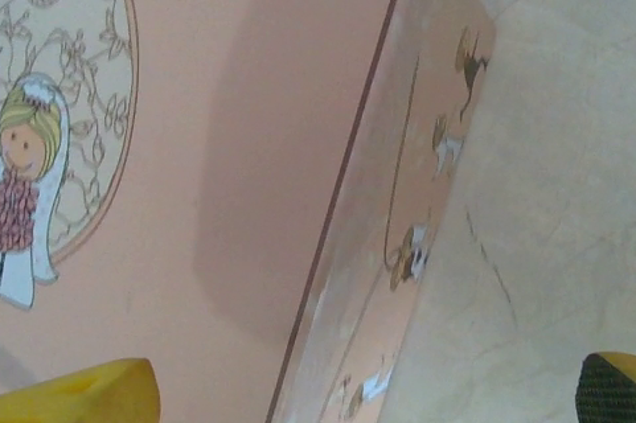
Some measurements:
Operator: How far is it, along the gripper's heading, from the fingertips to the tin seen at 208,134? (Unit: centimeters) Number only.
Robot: 4.8
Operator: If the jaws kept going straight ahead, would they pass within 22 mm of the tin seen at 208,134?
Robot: no
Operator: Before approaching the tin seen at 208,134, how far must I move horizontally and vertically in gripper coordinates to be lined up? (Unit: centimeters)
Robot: left: 3.8, up: 3.0
